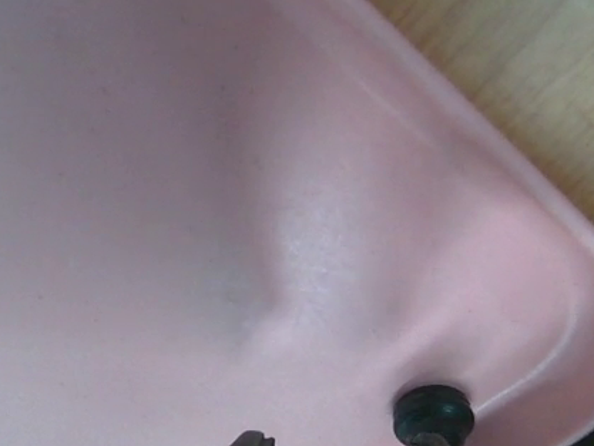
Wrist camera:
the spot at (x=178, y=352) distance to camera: 11 centimeters
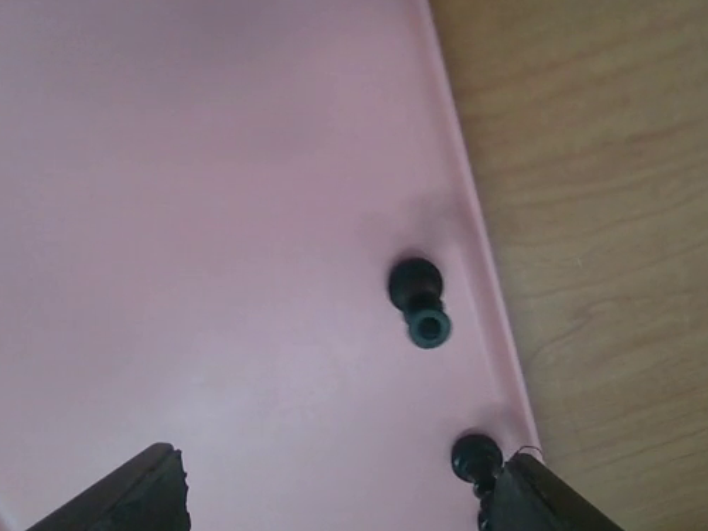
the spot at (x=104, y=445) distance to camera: 21 centimeters
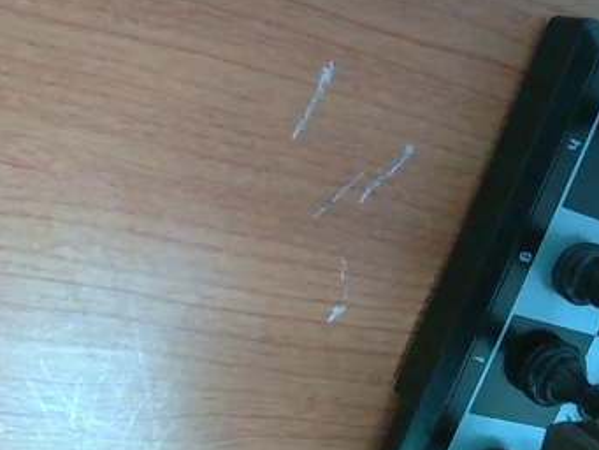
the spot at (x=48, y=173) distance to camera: 16 centimeters
